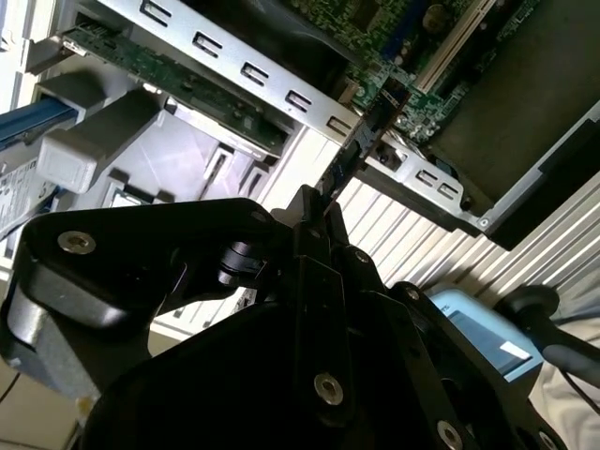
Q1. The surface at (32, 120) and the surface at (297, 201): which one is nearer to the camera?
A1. the surface at (297, 201)

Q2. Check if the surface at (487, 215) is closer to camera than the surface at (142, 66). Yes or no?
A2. yes

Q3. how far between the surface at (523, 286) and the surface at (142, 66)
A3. ~48.3 cm

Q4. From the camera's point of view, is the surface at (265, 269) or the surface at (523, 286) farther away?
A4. the surface at (523, 286)

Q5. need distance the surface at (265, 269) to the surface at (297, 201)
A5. ~4.9 cm

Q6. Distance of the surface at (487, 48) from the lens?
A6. ~29.9 cm

